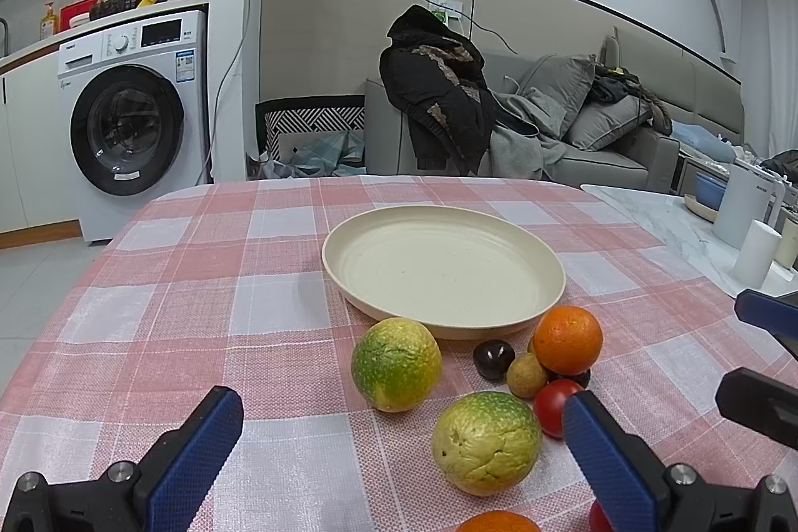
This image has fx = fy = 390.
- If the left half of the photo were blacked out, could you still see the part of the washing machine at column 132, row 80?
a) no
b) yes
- a
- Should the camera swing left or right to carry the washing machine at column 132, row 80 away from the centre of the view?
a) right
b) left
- a
